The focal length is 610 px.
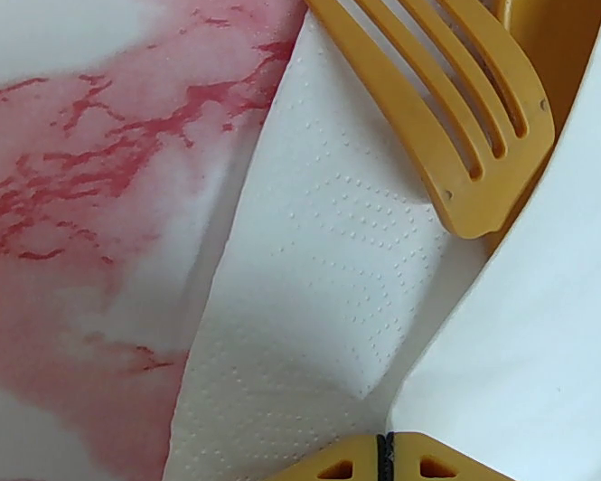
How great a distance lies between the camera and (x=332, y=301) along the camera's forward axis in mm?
88

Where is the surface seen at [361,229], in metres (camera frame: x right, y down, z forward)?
(0.009, -0.002, 0.088)

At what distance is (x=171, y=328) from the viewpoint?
78 mm

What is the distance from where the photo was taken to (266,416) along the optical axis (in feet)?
0.28

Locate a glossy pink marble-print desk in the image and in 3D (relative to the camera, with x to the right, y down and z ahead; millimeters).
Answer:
(1, 53), at (-34, -19, 60)

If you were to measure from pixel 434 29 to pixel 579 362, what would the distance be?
7.4 centimetres

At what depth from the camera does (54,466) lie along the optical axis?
73mm

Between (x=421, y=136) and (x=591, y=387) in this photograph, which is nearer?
(x=421, y=136)

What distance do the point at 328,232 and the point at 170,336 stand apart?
26 mm

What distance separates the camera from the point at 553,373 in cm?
10.8

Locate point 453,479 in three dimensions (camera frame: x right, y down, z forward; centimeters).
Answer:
(2.0, 3.3, 7.7)

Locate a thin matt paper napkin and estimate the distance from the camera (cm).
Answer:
[327,251], 8.6 cm

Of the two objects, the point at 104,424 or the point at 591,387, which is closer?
the point at 104,424

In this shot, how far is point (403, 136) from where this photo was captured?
78mm

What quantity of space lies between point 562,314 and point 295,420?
0.174ft

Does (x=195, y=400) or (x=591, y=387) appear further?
(x=591, y=387)

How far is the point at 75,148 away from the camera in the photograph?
67 millimetres

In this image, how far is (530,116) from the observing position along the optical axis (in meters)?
0.08
